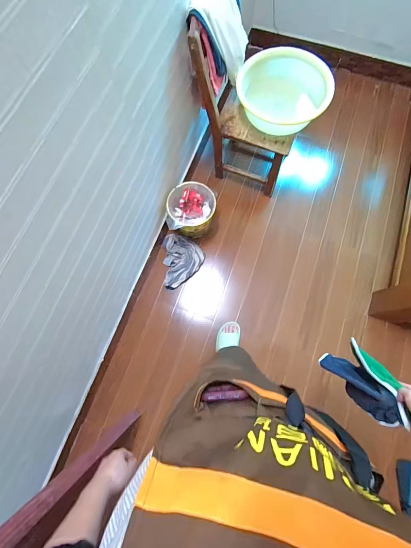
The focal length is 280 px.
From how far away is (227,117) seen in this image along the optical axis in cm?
112.8

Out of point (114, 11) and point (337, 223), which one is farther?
point (337, 223)

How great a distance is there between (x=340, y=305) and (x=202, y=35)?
1.23m

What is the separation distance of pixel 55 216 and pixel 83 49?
0.34 meters

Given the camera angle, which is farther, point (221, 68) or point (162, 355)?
point (162, 355)

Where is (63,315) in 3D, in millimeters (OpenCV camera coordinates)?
(-404, 118, 816)

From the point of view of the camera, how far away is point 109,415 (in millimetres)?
1273

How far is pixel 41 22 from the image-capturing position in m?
0.42

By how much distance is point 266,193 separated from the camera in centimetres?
146.4

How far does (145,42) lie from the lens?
69.3 cm

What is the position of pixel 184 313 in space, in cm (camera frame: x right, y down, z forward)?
(-10.1, 19.0, 138.2)

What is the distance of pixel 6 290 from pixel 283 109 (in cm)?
122.9

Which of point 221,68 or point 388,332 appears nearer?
point 221,68

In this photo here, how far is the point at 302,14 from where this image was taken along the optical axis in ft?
4.88

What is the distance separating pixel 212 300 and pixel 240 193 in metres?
0.59

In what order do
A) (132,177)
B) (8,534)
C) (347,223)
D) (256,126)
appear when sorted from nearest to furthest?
(8,534) → (132,177) → (256,126) → (347,223)

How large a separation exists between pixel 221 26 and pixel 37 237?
0.90 meters

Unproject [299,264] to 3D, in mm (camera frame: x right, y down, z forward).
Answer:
(473, -48, 1393)

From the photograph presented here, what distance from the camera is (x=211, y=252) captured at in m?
1.41

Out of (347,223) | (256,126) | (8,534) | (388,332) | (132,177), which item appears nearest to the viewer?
(8,534)

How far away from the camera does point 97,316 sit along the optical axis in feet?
3.37

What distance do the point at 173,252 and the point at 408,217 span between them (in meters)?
1.13

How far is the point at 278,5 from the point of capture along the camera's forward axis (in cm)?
145.8
